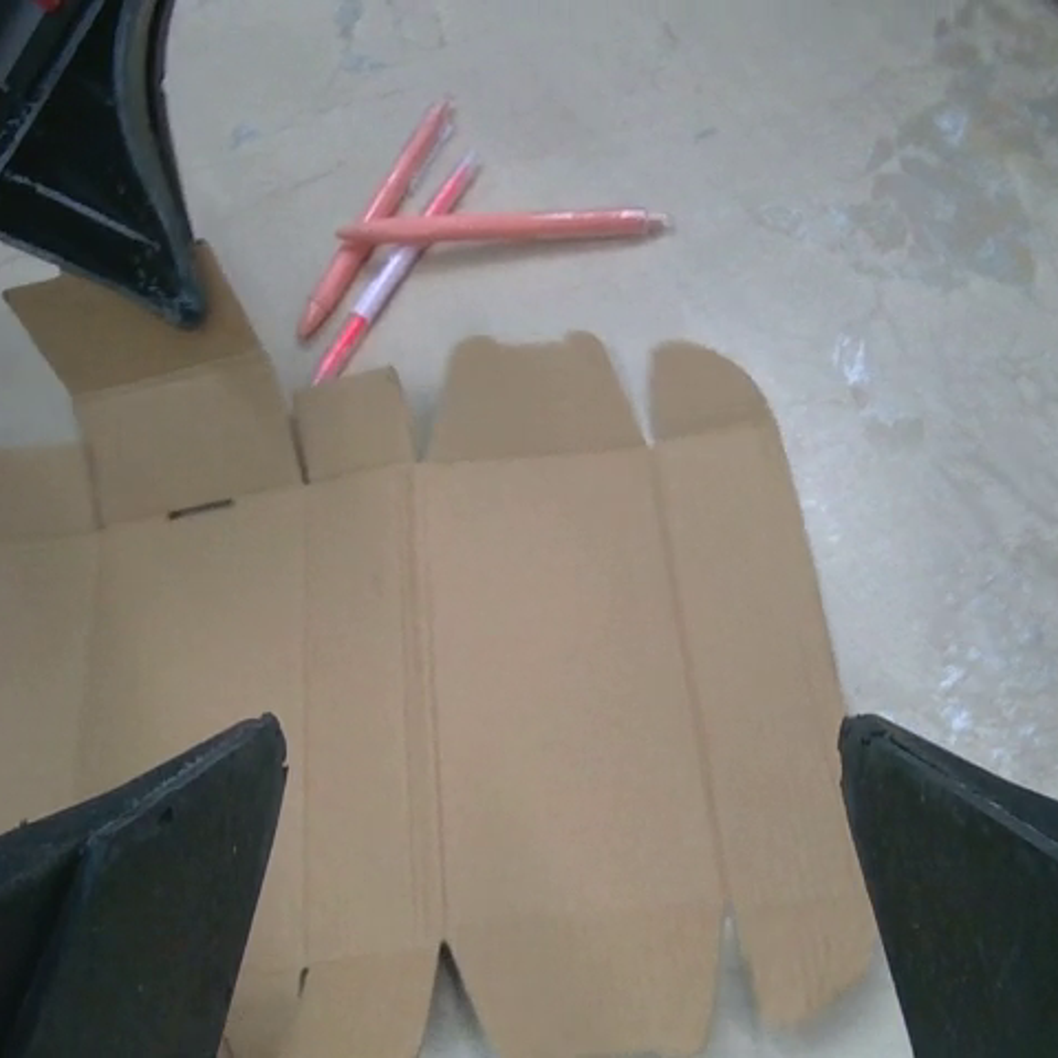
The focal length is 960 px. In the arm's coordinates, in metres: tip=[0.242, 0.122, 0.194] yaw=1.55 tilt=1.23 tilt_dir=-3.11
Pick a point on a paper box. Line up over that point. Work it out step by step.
Paper box: at (514, 611)
Where the gripper would land: (646, 842)
Gap right in the image ~ -0.046 m
Gap up in the image ~ 0.083 m
Image right, in the arm's axes = (cos(yaw), sin(yaw)) = (cos(1.55), sin(1.55)) = (0.021, 1.000)
Image up, in the arm's axes = (-sin(yaw), cos(yaw)) = (-1.000, 0.021)
Move = gap right * image right + gap up * image up = -0.046 * (0.021, 1.000) + 0.083 * (-1.000, 0.021) = (-0.084, -0.044) m
New position = tip + move = (0.242, 0.122) + (-0.084, -0.044) = (0.158, 0.078) m
Distance to move = sqrt((-0.084)**2 + (-0.044)**2) = 0.095 m
Lined up before the move (within 0.02 m)? 0.095 >= 0.02, so no
